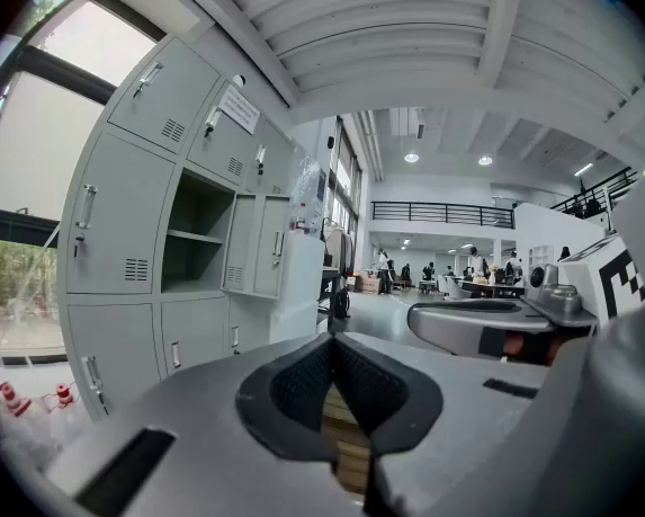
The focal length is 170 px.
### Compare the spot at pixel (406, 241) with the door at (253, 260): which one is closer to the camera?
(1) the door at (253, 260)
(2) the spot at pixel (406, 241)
1

